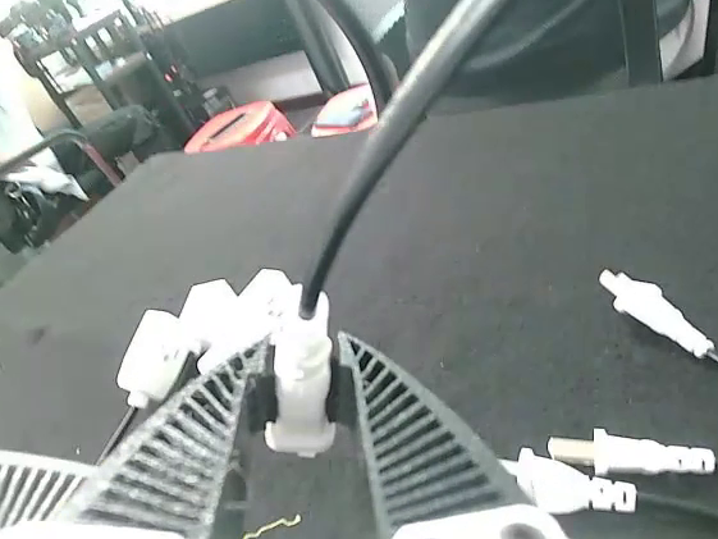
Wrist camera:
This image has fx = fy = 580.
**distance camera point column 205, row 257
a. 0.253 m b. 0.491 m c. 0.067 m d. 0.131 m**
b

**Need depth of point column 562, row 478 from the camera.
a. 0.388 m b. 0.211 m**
b

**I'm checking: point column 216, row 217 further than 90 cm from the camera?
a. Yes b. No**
b

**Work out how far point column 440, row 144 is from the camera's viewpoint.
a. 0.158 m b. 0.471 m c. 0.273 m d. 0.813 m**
b

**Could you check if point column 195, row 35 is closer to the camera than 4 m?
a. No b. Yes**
b

